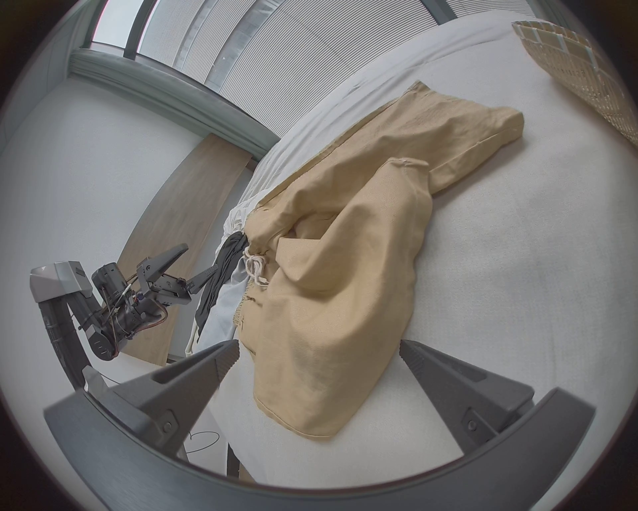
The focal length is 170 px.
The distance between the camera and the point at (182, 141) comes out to 924 mm.
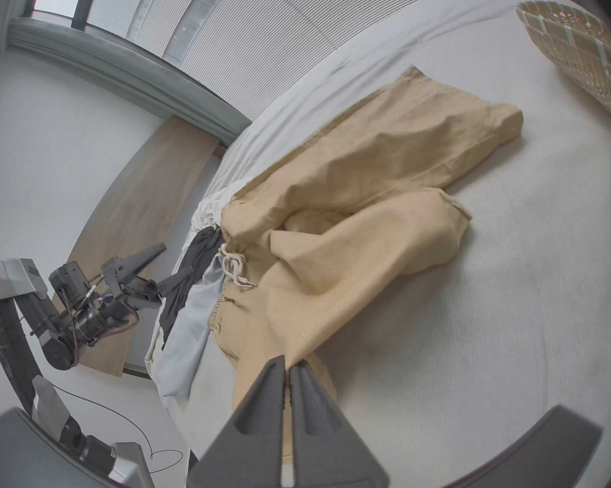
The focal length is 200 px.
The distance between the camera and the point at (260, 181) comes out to 417 mm.
